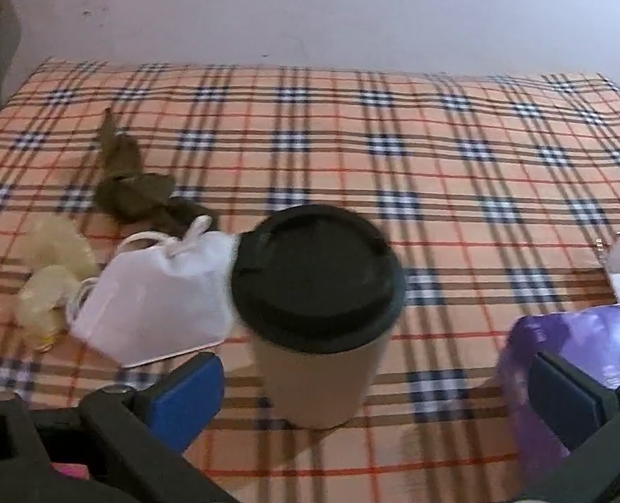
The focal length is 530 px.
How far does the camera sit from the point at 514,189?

The camera is 50.4 cm from the point at 514,189.

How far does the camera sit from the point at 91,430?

The camera is 8.8 cm from the point at 91,430.

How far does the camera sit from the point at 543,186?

The camera is 50.9 cm from the point at 543,186.

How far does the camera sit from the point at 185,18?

The camera is 103.9 cm from the point at 185,18.

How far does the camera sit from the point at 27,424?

The camera is 8.2 cm from the point at 27,424.

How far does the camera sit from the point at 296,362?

The camera is 24.4 cm from the point at 296,362.

